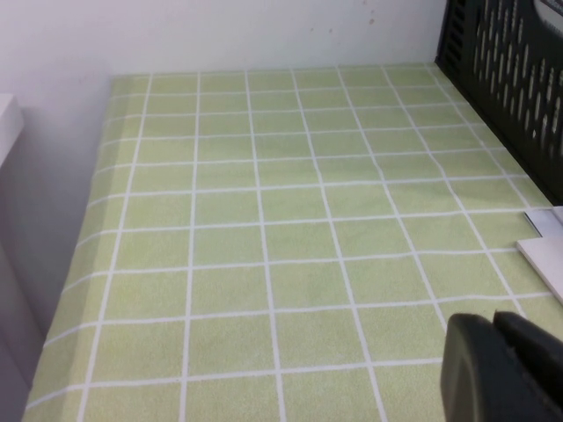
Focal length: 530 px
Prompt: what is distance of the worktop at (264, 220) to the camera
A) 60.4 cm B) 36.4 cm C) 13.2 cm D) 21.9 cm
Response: B

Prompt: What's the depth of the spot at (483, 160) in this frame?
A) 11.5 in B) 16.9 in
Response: B

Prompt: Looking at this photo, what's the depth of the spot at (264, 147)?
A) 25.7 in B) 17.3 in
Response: B

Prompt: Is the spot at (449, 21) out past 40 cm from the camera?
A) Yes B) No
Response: A

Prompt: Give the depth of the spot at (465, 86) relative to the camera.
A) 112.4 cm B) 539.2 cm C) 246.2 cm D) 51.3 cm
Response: D

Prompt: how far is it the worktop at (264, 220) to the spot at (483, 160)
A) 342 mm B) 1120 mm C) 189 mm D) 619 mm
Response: C

